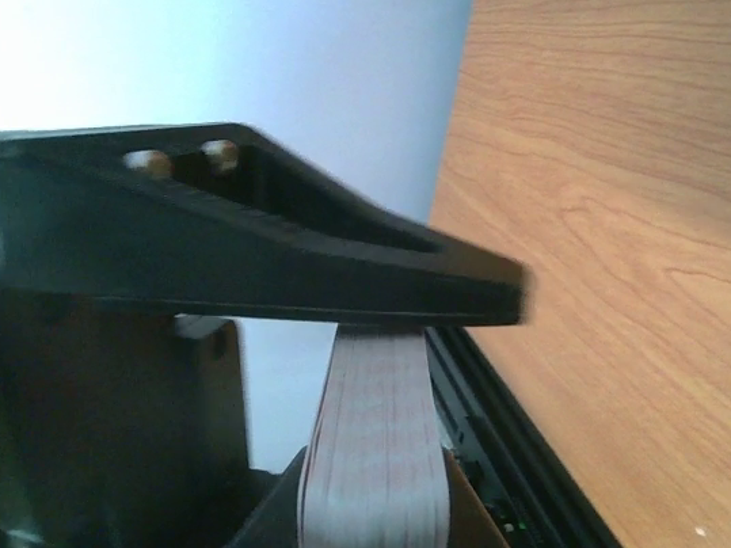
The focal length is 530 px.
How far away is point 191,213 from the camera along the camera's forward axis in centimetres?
7.0

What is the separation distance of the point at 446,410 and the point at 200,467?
12.61 inches

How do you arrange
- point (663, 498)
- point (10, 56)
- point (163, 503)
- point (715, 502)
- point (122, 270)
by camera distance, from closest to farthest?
point (122, 270) < point (163, 503) < point (715, 502) < point (663, 498) < point (10, 56)

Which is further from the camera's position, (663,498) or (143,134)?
(663,498)

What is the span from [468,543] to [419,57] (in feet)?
1.561

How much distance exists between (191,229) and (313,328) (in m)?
0.535

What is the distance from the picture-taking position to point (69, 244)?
0.234ft

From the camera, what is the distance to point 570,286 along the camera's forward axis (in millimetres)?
284

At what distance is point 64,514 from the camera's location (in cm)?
9.3

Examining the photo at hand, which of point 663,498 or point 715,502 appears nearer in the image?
point 715,502

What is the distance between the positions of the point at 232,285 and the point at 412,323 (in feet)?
0.092

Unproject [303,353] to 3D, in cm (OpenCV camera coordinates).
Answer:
(-7.2, 9.1, 61.0)

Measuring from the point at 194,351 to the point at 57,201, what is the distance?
0.061 metres

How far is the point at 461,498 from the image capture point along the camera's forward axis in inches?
2.71

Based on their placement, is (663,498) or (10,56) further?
(10,56)

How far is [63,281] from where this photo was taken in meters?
0.073

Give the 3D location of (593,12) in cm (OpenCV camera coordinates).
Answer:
(11.8, -13.5, 27.5)

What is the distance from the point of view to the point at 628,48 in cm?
24.9

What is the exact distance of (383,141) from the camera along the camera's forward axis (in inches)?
19.87

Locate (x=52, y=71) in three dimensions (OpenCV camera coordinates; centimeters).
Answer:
(-25.5, -16.5, 43.6)

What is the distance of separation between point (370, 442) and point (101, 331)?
0.195 ft

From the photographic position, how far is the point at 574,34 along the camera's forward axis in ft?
0.956

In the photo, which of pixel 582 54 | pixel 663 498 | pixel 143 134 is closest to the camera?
pixel 143 134
